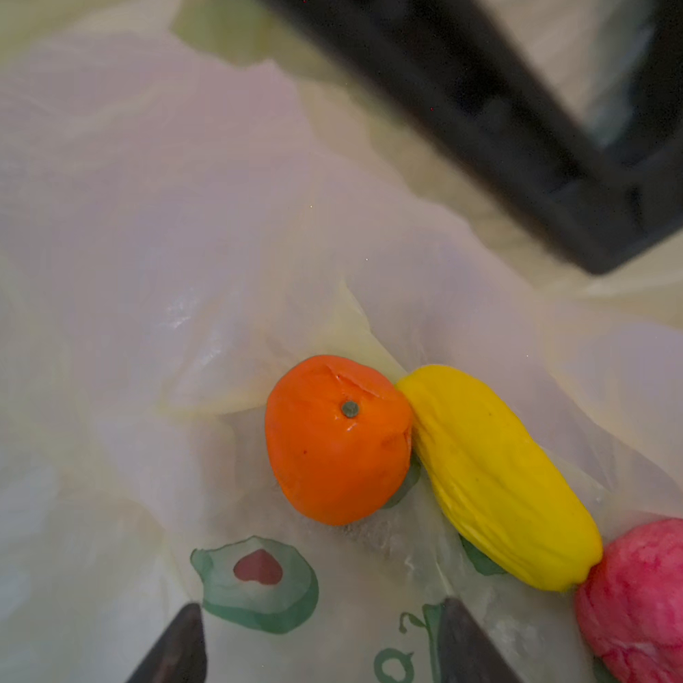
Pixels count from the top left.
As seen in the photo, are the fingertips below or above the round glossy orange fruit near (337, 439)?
Below
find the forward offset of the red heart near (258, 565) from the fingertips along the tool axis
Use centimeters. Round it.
10 cm
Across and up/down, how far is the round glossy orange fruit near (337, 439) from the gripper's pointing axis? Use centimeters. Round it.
Right 1 cm and down 3 cm
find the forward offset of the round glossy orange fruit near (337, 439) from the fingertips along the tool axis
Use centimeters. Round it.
10 cm
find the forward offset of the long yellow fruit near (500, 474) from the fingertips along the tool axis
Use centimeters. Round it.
10 cm
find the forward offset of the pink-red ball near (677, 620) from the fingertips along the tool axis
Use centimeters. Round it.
5 cm
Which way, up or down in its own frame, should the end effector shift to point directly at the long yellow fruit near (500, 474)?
Down
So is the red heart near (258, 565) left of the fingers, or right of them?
Left
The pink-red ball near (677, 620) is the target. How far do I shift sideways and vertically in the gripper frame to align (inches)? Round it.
Right 5 in and down 3 in
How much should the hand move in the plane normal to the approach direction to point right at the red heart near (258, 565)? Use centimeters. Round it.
Left 3 cm and down 9 cm
